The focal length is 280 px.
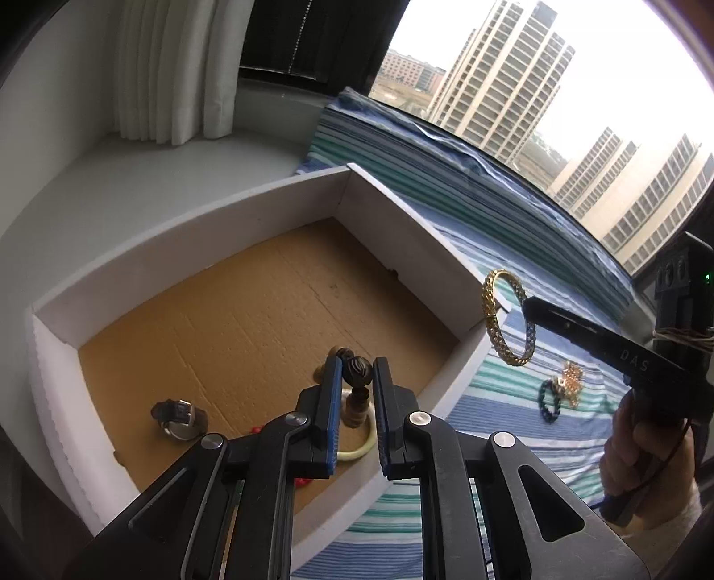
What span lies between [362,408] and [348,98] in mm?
620

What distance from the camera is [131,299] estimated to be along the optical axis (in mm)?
245

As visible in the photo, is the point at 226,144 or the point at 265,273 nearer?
the point at 265,273

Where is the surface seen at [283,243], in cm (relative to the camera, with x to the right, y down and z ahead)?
(-10.4, -7.5, 38.6)

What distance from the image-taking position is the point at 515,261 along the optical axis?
0.588 m

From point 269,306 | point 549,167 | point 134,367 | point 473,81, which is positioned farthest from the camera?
point 549,167

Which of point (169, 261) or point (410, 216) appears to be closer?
point (169, 261)

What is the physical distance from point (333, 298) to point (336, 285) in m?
0.022

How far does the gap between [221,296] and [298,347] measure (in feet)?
0.377

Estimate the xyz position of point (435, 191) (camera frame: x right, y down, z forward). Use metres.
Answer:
(0.180, -0.232, 0.567)

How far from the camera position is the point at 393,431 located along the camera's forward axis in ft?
0.230

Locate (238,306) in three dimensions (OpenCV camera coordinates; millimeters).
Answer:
(-139, 13, 312)

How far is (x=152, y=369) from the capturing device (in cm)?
23.4

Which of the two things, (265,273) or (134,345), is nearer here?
(134,345)

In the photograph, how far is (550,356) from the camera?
0.447 meters

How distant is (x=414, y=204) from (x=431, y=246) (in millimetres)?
252

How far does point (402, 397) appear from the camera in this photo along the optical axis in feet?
0.296

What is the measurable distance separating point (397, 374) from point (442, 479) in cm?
28.6

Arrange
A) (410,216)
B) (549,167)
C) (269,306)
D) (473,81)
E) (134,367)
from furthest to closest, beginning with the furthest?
(549,167), (473,81), (410,216), (269,306), (134,367)

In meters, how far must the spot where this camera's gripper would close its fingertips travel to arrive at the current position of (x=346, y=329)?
0.212

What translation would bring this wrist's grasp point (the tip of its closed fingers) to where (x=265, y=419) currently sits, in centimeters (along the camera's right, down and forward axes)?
(-9.1, 9.1, 12.1)

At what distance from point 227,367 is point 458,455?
0.880ft

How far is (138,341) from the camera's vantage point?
242 millimetres

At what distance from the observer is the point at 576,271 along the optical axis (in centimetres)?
62.6

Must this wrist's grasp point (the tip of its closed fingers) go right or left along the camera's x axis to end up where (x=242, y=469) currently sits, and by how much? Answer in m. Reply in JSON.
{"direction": "left", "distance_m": 0.030}

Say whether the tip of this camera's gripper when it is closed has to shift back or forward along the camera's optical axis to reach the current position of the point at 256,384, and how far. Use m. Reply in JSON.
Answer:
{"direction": "forward", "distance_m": 0.138}

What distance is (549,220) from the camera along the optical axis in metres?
0.562
